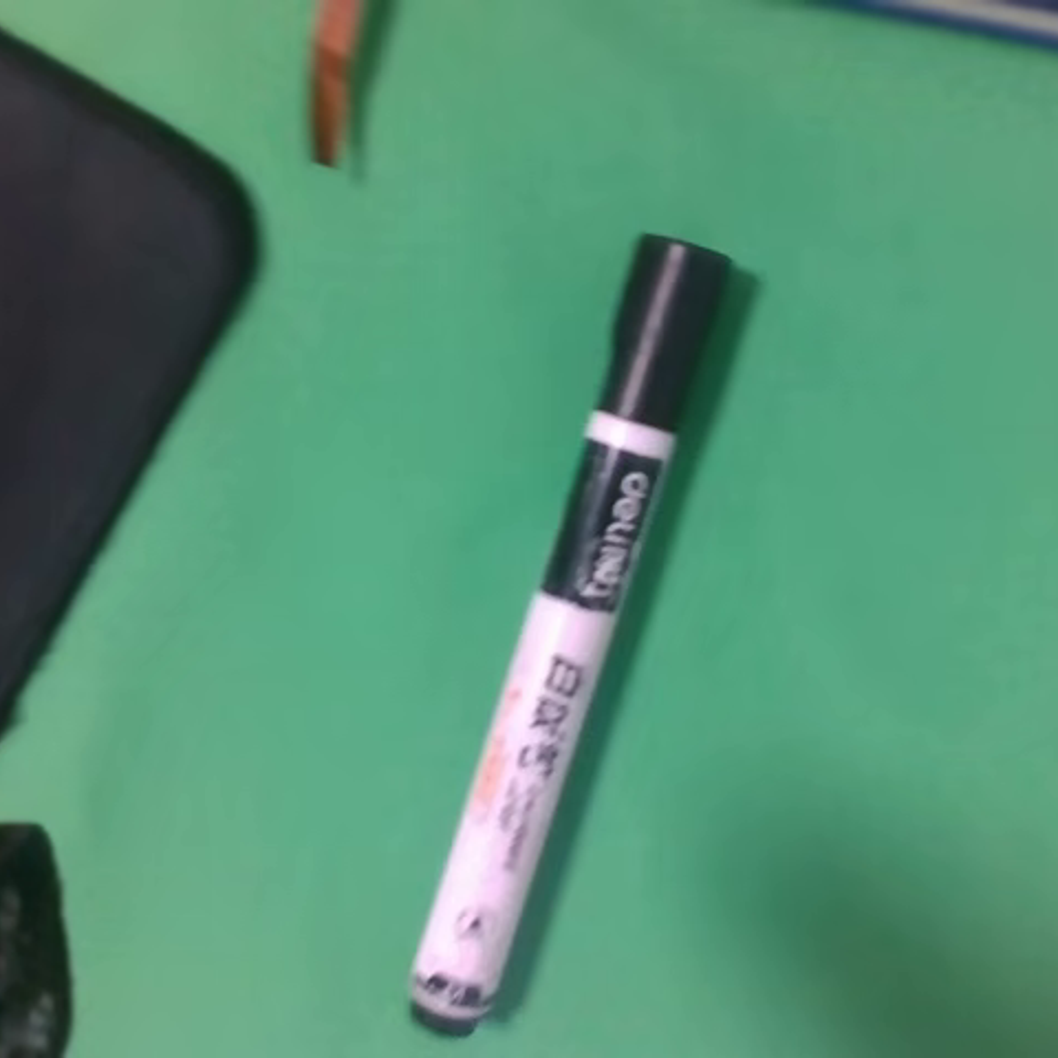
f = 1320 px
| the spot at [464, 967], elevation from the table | 1.8 centimetres |
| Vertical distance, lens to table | 25.0 centimetres |
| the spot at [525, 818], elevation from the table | 1.6 centimetres |
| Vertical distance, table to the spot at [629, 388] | 1.6 centimetres |
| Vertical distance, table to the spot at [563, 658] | 1.7 centimetres |
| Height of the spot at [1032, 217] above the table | 0.0 centimetres |
